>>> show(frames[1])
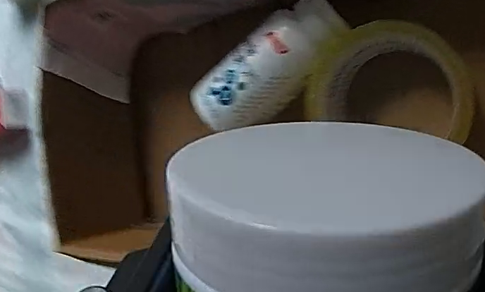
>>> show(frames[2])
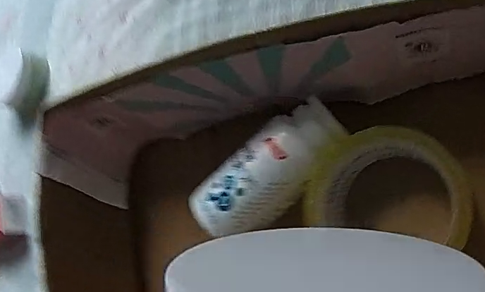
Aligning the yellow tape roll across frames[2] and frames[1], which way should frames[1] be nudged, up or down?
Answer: down
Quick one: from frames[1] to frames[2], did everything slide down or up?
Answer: down
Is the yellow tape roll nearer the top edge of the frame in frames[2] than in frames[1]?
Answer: no
